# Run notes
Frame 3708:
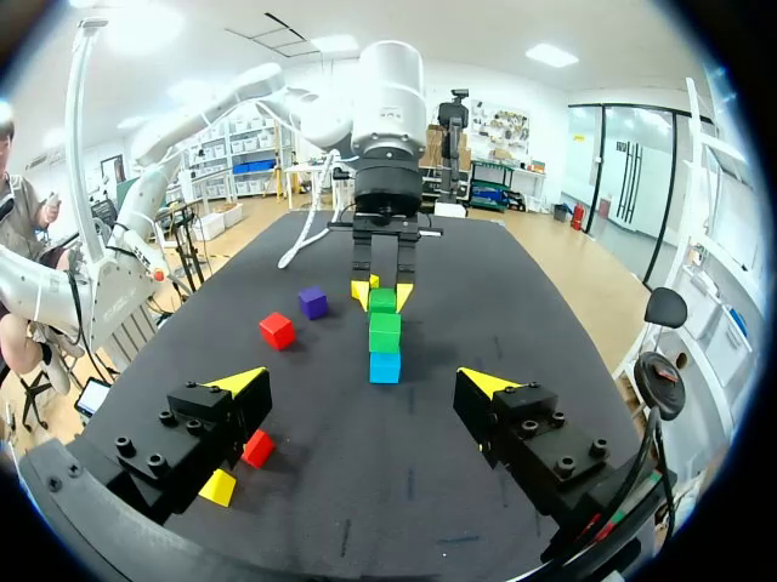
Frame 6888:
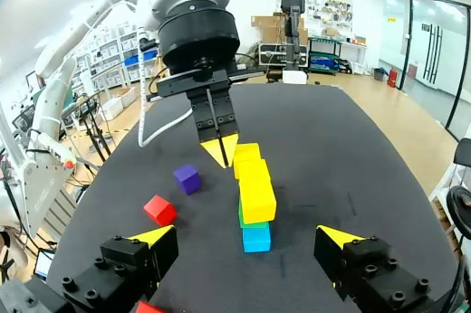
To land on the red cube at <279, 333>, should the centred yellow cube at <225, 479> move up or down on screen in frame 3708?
up
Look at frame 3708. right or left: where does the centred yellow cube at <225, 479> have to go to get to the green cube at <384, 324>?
right
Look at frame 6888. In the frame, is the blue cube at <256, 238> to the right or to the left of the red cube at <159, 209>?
right
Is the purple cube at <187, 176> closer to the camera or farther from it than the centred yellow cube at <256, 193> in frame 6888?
farther
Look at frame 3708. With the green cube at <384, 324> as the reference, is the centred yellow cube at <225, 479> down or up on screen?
down
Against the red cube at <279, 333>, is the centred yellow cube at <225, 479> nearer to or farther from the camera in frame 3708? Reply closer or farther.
closer
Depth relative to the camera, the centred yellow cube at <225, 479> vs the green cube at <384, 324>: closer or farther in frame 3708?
closer
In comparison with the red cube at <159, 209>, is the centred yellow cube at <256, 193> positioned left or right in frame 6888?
right
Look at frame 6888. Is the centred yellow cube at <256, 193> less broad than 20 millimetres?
no
